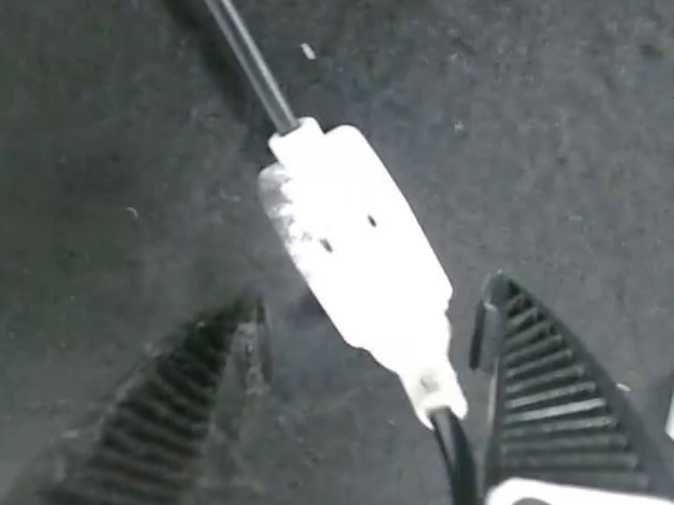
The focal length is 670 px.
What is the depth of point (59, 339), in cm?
17.3
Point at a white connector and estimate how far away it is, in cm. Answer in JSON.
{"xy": [345, 224], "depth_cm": 15.2}
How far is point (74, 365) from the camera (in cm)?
17.7
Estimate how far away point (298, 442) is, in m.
0.204
